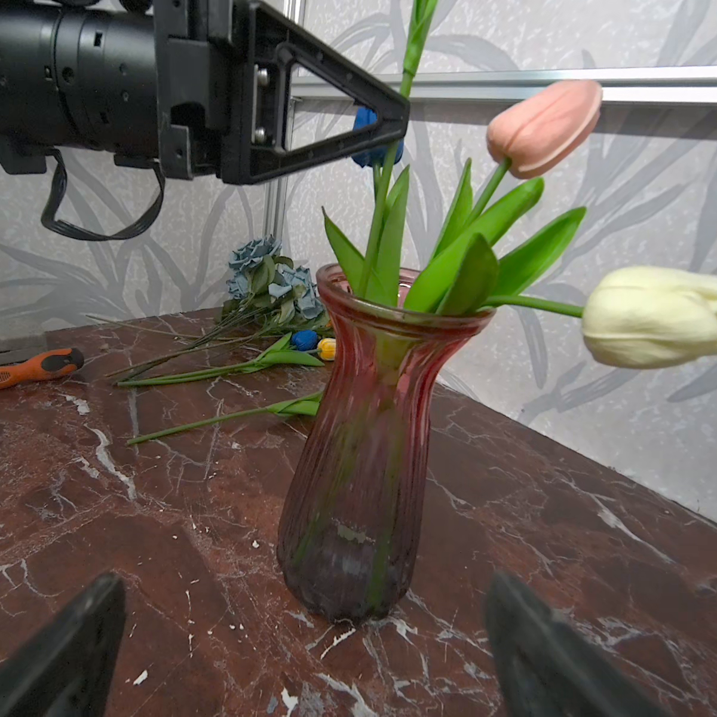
The forward offset of the cream tulip at (659, 318) from the gripper's fingertips along the tool axis is 6.6 centimeters.
The distance from the camera to the pink tulip at (543, 123) is 18.0 centimeters.
Along its own axes, the gripper should go toward the pink tulip at (543, 123) by 11.1 centimeters right and 9.5 centimeters up.
Centering the claw on the cream tulip at (659, 318) means moving it 12.5 centimeters right and 3.8 centimeters up.
